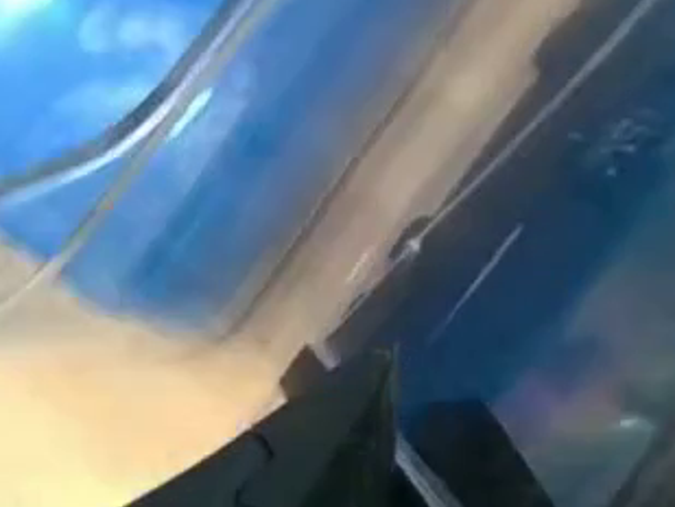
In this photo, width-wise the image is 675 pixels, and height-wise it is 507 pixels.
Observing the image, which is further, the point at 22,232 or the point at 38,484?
the point at 38,484

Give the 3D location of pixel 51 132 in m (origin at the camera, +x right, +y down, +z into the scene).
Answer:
(-0.060, -0.026, 0.161)

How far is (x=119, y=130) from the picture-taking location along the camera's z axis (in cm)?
15.5

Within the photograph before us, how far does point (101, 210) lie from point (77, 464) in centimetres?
7.5

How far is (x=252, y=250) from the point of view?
182mm

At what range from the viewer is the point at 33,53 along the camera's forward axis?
16.7 cm

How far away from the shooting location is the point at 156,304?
6.73 inches

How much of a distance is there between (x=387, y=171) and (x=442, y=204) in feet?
0.06

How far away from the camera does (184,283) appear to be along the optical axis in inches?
6.80

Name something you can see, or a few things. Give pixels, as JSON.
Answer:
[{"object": "smoky grey jewel case", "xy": [623, 252]}]

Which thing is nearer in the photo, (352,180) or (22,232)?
(22,232)

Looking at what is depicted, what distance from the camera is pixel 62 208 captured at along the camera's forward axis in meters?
0.15

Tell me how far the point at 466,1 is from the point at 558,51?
0.03 metres

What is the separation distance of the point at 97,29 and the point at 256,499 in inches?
5.22

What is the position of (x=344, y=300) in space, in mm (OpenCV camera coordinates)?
(2, 12, 182)

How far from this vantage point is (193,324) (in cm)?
18.5

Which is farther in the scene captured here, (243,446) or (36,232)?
(36,232)

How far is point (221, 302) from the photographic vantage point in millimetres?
184
